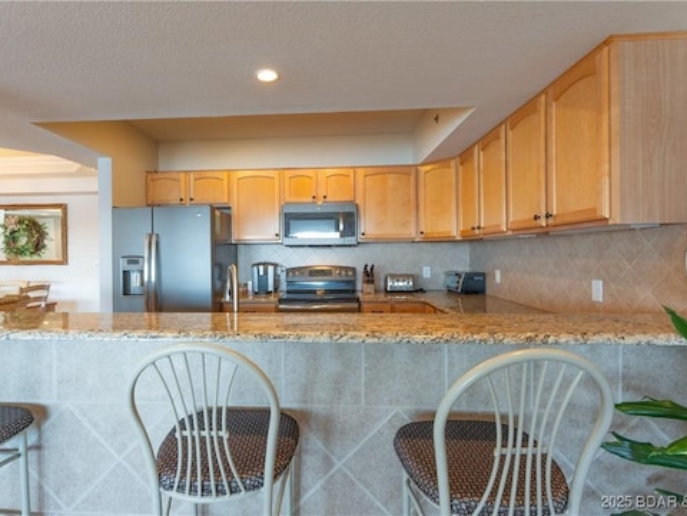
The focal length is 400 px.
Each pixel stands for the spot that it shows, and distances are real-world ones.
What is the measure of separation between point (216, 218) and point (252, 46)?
1786mm

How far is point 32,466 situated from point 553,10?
2.47m

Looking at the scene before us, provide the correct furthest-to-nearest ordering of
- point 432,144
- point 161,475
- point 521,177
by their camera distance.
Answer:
point 432,144
point 521,177
point 161,475

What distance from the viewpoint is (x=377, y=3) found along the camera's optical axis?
1344 mm

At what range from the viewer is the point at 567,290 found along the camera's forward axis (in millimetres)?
2339

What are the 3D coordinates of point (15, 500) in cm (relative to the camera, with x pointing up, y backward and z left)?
(-92, -141, 124)

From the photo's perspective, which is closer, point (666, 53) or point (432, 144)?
point (666, 53)

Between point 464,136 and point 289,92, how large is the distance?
1384 mm

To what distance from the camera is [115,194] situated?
3.05 metres

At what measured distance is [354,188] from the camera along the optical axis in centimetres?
365

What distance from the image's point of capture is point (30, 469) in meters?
1.40

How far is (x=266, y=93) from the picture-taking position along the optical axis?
6.70 ft

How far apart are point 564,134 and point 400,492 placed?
65.2 inches

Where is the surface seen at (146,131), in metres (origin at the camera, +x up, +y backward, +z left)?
(1.15, -3.48, 1.80)

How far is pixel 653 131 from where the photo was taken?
1582 millimetres

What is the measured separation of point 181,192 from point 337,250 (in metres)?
1.57

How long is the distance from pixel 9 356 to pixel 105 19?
1.27 m

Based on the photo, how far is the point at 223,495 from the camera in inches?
39.2

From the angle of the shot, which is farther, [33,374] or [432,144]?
[432,144]

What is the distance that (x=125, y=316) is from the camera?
1.50 metres

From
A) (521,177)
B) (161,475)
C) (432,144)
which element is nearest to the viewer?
(161,475)

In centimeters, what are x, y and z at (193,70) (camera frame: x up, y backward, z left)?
(85, -175, 68)

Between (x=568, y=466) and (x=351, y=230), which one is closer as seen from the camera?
(x=568, y=466)
